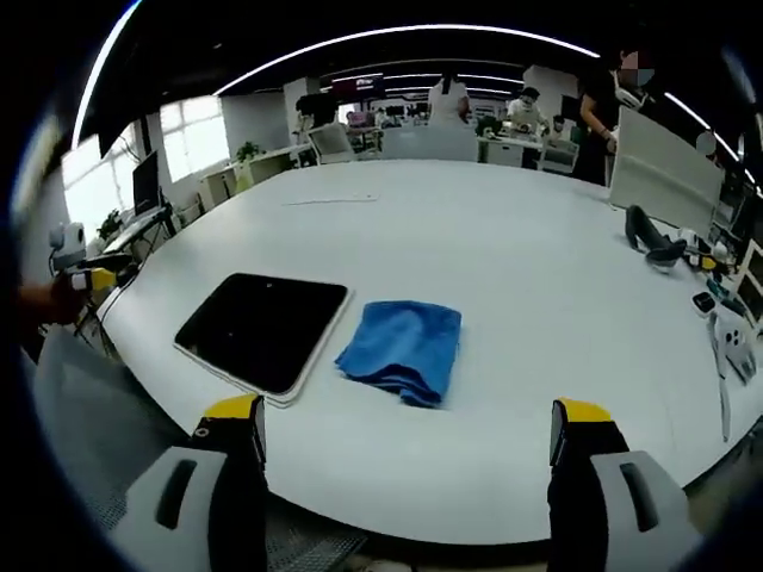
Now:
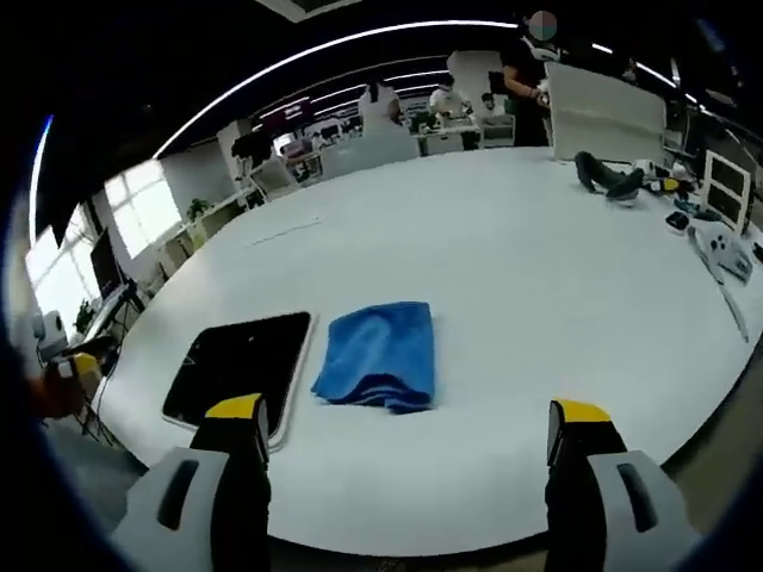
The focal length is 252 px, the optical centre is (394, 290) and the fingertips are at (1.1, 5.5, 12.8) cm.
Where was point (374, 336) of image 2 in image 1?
[405, 330]
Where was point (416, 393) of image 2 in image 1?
[430, 392]
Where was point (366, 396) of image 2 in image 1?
[385, 381]
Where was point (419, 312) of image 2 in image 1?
[451, 320]
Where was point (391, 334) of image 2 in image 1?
[422, 332]
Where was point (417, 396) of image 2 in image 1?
[431, 394]
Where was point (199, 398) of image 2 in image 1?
[218, 337]
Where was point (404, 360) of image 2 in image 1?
[428, 359]
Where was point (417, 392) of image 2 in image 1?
[432, 391]
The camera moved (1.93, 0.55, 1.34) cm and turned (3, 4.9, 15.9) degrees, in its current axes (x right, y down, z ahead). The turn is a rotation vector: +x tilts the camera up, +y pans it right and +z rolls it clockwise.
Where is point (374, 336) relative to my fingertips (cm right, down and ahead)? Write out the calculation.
Match in image 1: (405, 330)
Lens distortion: small
Corrected for the turn = (405, 330) rotated by (-3, -4.9, -15.9) degrees = (396, 342)
Parallax in x = 396 - 374 = 22 px
Pixels from centre = 396 - 394 = 2 px
Depth = (focal length * move right - pixels from centre * move ahead) / parallax = (252 * 1.93 - 2 * 1.34) / 22 = (486.36 - 2.68) / 22 = 483.68 / 22 = 22.0 cm
Right of the camera ~ -1.8 cm
Down from the camera ~ 4.2 cm
Offset = (right, down, depth) - fingertips = (-1.8, 4.2, 22.0) - (1.1, 5.5, 12.8) = (-2.9, -1.3, 9.2) cm
Between the fingers? no
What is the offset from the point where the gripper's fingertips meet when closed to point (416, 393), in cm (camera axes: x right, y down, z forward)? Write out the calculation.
Match in image 1: (430, 392)
Lens distortion: too large to triangulate
Depth by eye ~ 16.2 cm
Right of the camera ~ 1.5 cm
Down from the camera ~ 7.1 cm
Offset = (right, down, depth) - fingertips = (1.5, 7.1, 16.2) - (1.1, 5.5, 12.8) = (0.4, 1.6, 3.4) cm
Between the fingers? no
